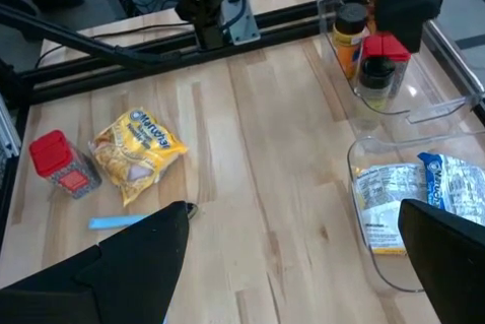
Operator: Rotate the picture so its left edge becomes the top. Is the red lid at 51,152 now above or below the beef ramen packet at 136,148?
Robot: above
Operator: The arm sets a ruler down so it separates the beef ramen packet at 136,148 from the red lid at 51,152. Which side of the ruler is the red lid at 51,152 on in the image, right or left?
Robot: left
